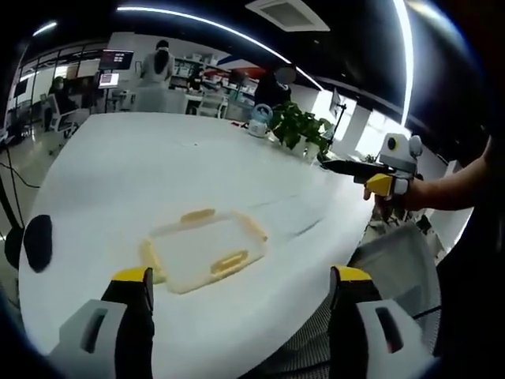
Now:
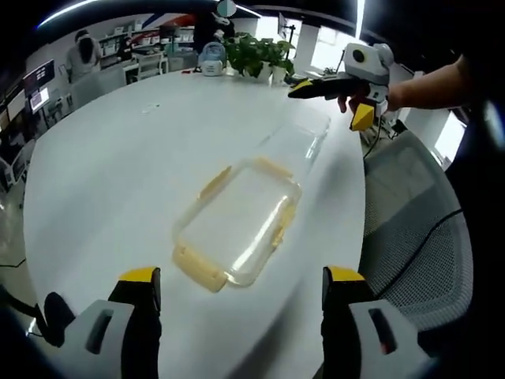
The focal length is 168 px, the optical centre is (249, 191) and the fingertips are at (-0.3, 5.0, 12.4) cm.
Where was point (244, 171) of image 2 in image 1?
[228, 220]
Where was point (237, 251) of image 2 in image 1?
[183, 268]
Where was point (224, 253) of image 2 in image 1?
[174, 264]
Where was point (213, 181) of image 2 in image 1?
[194, 213]
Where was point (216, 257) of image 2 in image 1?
[167, 262]
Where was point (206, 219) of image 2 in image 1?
[176, 237]
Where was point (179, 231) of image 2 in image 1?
[153, 237]
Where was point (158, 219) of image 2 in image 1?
[145, 221]
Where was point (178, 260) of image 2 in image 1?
[141, 248]
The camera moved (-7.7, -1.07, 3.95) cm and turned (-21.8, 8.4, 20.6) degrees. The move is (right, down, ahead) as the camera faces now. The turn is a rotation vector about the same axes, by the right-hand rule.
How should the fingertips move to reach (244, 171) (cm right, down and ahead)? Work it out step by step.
Match in image 1: (228, 220)
Lens distortion: small
Corrected for the turn = (228, 220) rotated by (21.8, -8.4, -20.6) degrees = (203, 167)
Parallax in x = 203 − 244 = -41 px
Pixels from centre = 203 − 249 = -46 px
Depth = (focal length × move right − pixels from centre × move ahead) / parallax = (168 × (-7.7) − (-46) × 3.95) / (-41) = (-1293.6 − (-181.7)) / (-41) = -1111.9 / (-41) = 27.1 cm
Right of the camera = (x − centre x) × depth / focal length = (244 − 249) × 27.1 / 168 = -0.8 cm
Down from the camera = (y − centre y) × depth / focal length = (171 − 191) × 27.1 / 168 = -3.2 cm
From the fingertips = (right, down, depth) − fingertips = (-0.8, -3.2, 27.1) − (-0.3, 5.0, 12.4) = (-0.5, -8.2, 14.7) cm
Is that point where the fingertips would close? no
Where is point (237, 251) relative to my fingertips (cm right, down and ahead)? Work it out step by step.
Match in image 1: (183, 268)
Lens distortion: large, but it mostly cancels out here
Corrected for the turn = (183, 268) rotated by (21.8, -8.4, -20.6) degrees = (182, 223)
Parallax in x = 182 − 237 = -55 px
Pixels from centre = 182 − 249 = -67 px
Depth = (focal length × move right − pixels from centre × move ahead) / parallax = (168 × (-7.7) − (-67) × 3.95) / (-55) = (-1293.6 − (-264.65)) / (-55) = -1028.95 / (-55) = 18.7 cm
Right of the camera ≈ -1.3 cm
Down from the camera ≈ 7.0 cm
From the fingertips = (right, down, depth) − fingertips = (-1.3, 7.0, 18.7) − (-0.3, 5.0, 12.4) = (-1.0, 2.0, 6.3) cm
Is that point where the fingertips would close? no
